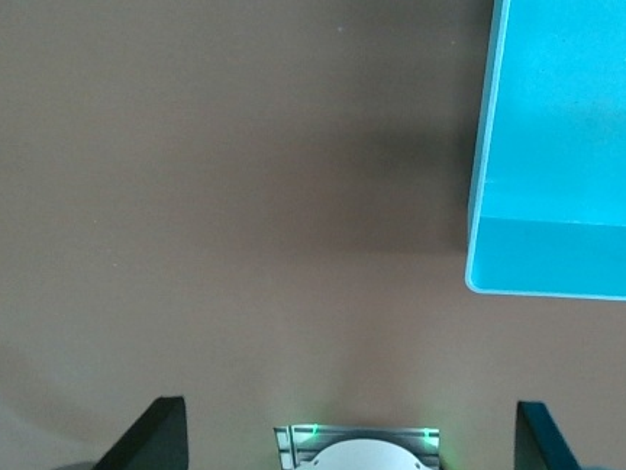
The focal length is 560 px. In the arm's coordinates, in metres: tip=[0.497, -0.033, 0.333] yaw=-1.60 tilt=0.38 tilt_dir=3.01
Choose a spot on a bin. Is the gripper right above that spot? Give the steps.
Bin: pixel (607, 260)
Spot straight below the gripper: (392, 91)
Offset right in the picture ≈ 0.182 m
Offset up in the picture ≈ -0.128 m
Picture right, in the arm's axes = (cos(yaw), sin(yaw)) = (cos(-1.60), sin(-1.60)) = (-0.029, -1.000)
Picture up, in the arm's axes = (-sin(yaw), cos(yaw)) = (1.000, -0.029)
Move = offset right × picture right + offset up × picture up = 0.182 × (-0.029, -1.000) + (-0.128) × (1.000, -0.029) = (-0.133, -0.178) m
New position = tip + move = (0.497, -0.033) + (-0.133, -0.178) = (0.364, -0.211) m
Distance to move = √((-0.133)² + (-0.178)²) = 0.222 m
Lined up (within 0.02 m)? 0.222 ≥ 0.02, so no
